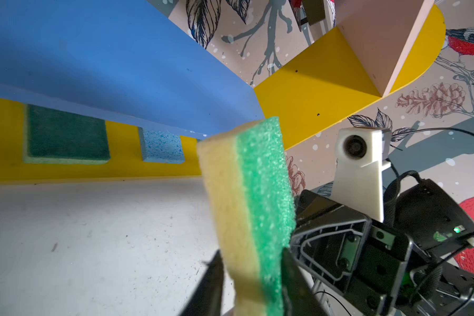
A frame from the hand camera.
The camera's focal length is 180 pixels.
To reach the blue sponge at (160, 144), does the green sponge at (241, 157) need to go left or right, judging by the image?
Left.
which direction in depth does the blue sponge at (160, 144) travel to get to the green sponge at (241, 157): farther from the camera or closer to it?
Closer.
Retreating from the green sponge at (241, 157): gripper down or up in the image?
Down.
